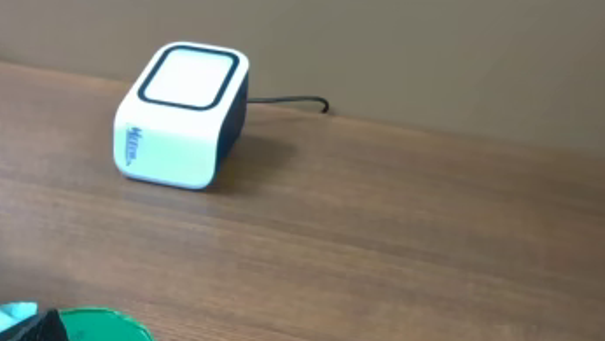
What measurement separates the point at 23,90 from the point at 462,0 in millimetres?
481

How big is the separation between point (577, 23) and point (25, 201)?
1.704 feet

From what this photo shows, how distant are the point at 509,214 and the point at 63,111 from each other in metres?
0.449

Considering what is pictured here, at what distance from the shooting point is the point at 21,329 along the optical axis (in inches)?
3.49

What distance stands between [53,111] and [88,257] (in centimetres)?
25.3

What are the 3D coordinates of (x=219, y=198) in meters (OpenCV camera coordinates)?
(-0.067, 0.022, 0.474)

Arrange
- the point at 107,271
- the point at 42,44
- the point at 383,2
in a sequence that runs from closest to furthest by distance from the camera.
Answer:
the point at 107,271, the point at 383,2, the point at 42,44

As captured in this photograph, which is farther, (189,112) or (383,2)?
(383,2)

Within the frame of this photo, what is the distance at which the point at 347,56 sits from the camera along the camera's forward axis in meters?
0.606

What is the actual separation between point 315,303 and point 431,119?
31.2 cm

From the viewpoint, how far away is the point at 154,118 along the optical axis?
468 mm

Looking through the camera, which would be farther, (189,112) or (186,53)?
(186,53)

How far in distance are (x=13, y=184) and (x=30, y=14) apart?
0.957 ft

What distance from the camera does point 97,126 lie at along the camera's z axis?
1.869 feet

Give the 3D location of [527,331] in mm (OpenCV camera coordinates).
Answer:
(145, 104, 363)

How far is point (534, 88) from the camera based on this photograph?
0.574 metres

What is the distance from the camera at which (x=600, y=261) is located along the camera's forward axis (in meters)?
0.433

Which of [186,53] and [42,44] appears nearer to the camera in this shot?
[186,53]

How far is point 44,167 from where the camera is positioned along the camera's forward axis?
1.641 feet

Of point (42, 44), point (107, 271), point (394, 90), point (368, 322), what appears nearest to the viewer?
point (368, 322)

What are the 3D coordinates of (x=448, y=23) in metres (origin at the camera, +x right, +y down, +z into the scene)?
(0.150, -0.151, 0.564)

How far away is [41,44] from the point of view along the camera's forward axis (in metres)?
0.690

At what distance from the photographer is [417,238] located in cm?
44.3
